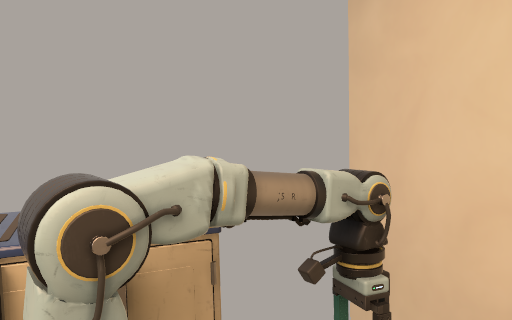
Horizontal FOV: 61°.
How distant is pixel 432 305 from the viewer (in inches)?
43.12

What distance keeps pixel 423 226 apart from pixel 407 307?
243 millimetres

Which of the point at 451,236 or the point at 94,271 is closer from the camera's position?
the point at 94,271

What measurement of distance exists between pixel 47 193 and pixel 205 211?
0.141 m

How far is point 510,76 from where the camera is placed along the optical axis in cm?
86.6

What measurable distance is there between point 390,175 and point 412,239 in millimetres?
185

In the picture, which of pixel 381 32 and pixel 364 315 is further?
pixel 364 315

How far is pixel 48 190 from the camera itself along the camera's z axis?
1.223 feet

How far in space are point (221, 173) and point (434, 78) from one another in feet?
2.619

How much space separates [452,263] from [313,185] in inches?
26.66

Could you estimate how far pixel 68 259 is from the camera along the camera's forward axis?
34.4 centimetres

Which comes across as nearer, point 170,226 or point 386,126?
point 170,226

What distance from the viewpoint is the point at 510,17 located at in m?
0.860

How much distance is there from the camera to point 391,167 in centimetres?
121.4

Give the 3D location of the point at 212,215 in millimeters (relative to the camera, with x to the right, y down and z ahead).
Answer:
(-44, 56, 440)

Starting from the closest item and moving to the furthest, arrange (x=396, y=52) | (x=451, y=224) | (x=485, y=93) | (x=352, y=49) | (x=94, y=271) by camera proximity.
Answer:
(x=94, y=271) < (x=485, y=93) < (x=451, y=224) < (x=396, y=52) < (x=352, y=49)

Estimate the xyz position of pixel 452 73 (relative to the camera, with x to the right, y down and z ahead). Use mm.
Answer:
(452, -199, 1000)

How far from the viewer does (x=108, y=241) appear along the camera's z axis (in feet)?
1.152

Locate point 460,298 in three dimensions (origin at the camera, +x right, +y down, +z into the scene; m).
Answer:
(0.476, 0.322, 1.011)

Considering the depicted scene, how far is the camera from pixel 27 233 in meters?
0.344

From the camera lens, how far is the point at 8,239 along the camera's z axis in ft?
1.792

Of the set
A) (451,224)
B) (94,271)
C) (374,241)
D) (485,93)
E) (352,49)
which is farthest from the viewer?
(352,49)

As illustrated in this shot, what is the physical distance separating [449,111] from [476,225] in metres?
0.266
